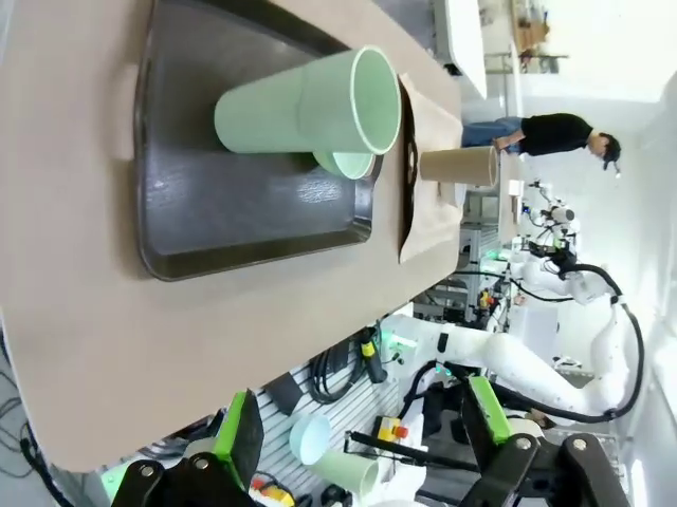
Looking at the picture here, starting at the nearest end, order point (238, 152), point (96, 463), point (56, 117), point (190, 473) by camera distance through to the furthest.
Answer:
point (190, 473)
point (56, 117)
point (96, 463)
point (238, 152)

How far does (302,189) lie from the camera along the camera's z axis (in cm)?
47.3

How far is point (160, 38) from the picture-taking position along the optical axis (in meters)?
0.272

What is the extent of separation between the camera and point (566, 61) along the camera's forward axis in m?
3.616

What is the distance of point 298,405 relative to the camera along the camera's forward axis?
0.767 m

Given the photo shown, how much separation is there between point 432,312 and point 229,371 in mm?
2545

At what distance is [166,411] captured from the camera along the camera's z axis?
0.327m

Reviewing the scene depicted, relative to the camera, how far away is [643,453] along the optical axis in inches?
111.96

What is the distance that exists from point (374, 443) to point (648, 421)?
434.1 cm

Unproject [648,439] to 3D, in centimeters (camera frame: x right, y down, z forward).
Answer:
(340.0, 197.8, 286.6)

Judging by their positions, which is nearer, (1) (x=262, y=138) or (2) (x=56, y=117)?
(2) (x=56, y=117)

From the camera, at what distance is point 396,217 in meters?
0.742

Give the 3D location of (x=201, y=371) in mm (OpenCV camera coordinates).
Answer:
(-140, 114, 365)

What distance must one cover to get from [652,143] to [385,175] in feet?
15.243

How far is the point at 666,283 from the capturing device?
3.366 metres

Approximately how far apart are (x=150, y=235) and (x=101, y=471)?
12.98 inches

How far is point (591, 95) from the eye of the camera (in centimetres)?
353.8

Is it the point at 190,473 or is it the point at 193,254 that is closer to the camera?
the point at 190,473

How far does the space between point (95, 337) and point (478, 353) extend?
96.0cm

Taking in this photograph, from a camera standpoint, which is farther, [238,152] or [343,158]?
[343,158]

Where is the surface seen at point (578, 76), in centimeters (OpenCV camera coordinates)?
(284.5, -217.6, 358.0)

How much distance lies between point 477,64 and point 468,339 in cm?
118.7

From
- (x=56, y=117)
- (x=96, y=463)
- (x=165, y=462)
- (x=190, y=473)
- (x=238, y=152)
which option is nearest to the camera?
(x=190, y=473)
